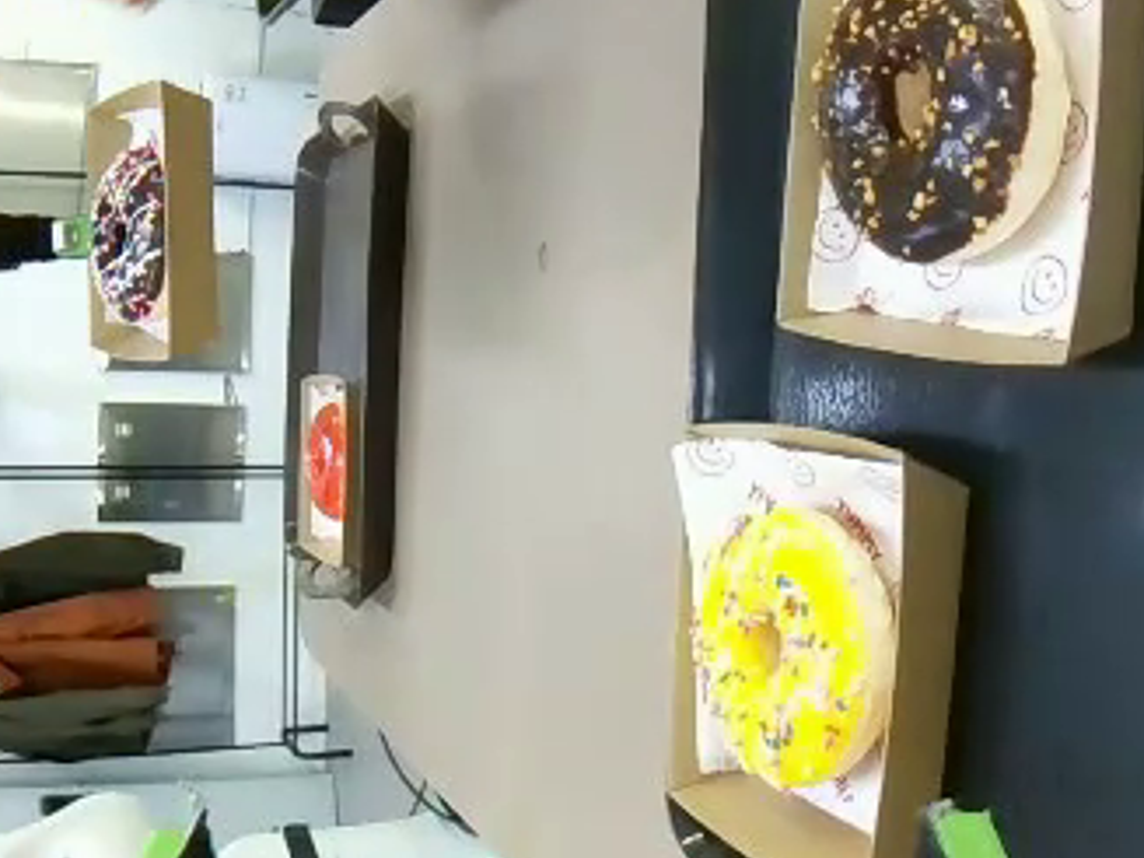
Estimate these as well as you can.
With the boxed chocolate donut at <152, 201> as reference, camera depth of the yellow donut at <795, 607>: closer.
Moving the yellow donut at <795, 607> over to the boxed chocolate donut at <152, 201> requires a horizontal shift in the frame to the left.
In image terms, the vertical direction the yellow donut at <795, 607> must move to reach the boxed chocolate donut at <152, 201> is up.
